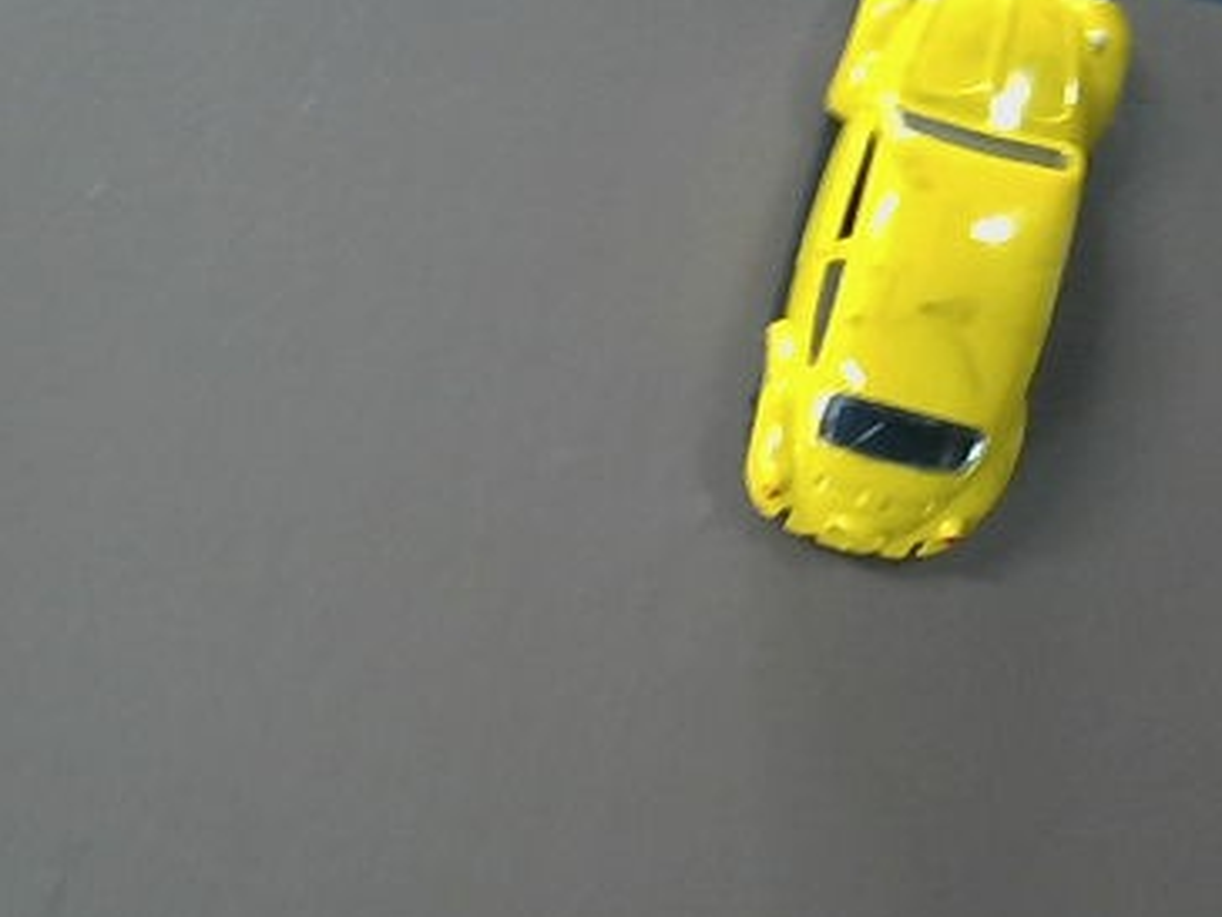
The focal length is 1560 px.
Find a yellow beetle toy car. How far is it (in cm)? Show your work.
Location: (975, 85)
Edges: (809, 221), (1055, 290)
Apparent size = √((1055 - 809)² + (290 - 221)²) = 255 px
Physical size ≈ 4.3 cm
Distance = focal length × physical size / apparent size = 1560 × 4.3 / 255 = 26.3 cm
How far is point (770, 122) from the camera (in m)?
0.291
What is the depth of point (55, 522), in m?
0.292
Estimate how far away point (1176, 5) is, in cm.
29.0
